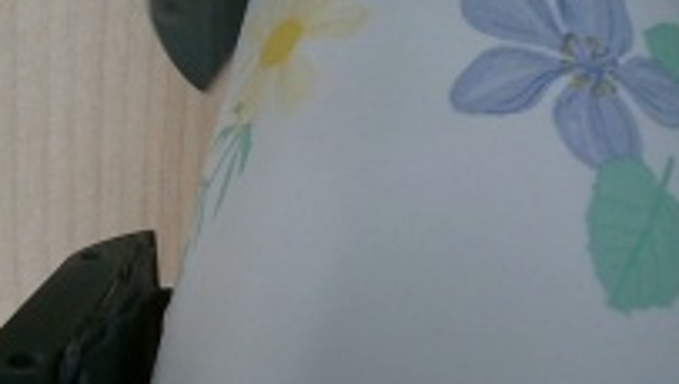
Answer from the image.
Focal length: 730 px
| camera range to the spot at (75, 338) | 0.068m |
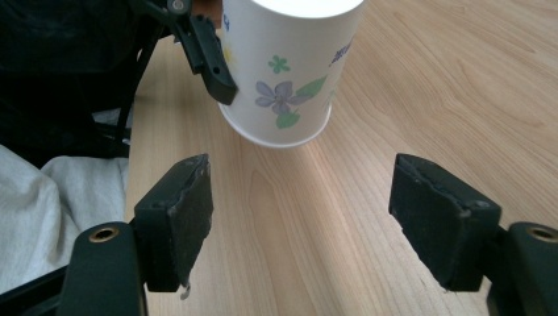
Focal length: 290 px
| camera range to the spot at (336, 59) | 0.118m |
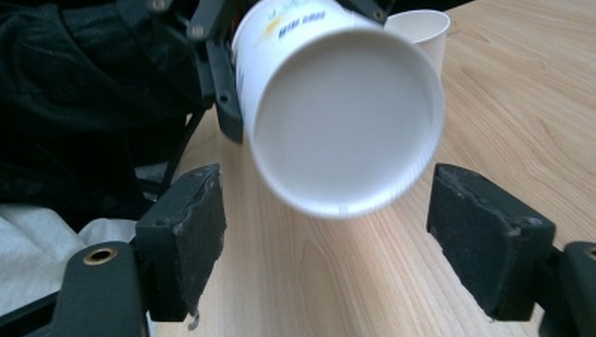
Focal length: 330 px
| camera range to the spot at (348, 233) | 0.255m |
